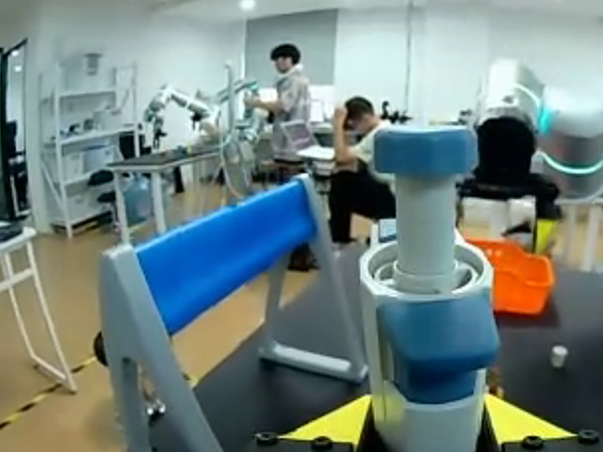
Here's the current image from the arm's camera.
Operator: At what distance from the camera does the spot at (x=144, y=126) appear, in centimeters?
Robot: Somewhere near 511.9 cm.
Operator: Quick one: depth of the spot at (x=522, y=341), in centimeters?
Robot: Depth: 58.4 cm.
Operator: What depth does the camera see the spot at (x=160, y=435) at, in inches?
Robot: Estimated at 18.1 in.
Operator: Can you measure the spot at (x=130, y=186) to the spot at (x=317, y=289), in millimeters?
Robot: Around 3925 mm.
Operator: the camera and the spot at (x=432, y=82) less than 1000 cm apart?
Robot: yep
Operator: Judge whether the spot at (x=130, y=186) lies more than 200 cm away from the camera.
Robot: yep
